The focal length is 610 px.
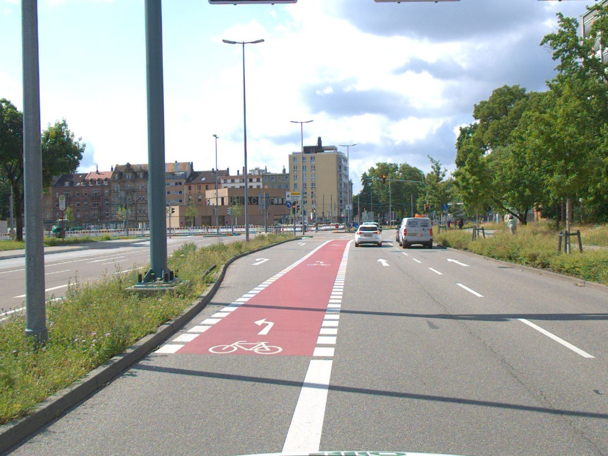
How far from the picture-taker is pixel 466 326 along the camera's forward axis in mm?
9085

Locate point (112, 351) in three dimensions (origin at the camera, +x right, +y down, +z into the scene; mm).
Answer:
(-1973, 1210, 6400)

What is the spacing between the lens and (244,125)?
1508 inches

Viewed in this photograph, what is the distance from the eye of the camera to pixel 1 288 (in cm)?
1731

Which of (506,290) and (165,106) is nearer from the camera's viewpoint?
(165,106)

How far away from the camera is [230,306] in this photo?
37.5ft

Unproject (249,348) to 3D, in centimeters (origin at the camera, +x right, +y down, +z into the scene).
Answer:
(-66, 140, 749)

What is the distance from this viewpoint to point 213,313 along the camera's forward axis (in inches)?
409

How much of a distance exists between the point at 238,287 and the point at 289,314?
4.67 meters

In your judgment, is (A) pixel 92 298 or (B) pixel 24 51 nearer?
(B) pixel 24 51

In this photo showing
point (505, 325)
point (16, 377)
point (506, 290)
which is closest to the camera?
point (16, 377)

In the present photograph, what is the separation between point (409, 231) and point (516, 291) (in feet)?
80.8

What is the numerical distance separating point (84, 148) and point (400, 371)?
51.8 m

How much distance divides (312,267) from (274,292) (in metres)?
8.14

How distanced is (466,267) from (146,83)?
524 inches

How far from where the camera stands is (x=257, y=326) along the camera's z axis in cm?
909

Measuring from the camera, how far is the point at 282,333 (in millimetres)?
8489

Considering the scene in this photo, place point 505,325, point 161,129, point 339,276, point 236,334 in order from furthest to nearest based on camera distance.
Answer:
point 339,276 > point 161,129 > point 505,325 > point 236,334

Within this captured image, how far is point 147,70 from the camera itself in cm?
1223

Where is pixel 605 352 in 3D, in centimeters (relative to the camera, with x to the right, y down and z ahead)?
(356, 140, 714)

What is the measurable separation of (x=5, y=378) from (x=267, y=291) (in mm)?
8862

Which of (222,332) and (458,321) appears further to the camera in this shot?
(458,321)

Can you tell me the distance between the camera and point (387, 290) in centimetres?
1399
